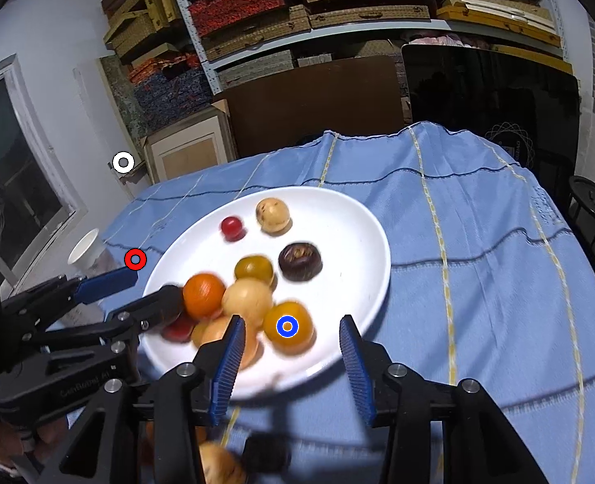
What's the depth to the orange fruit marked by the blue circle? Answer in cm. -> 16.9 cm.
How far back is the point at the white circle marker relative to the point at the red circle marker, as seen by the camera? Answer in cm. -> 87.7 cm.
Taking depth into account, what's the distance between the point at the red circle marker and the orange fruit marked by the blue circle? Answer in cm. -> 34.0 cm.
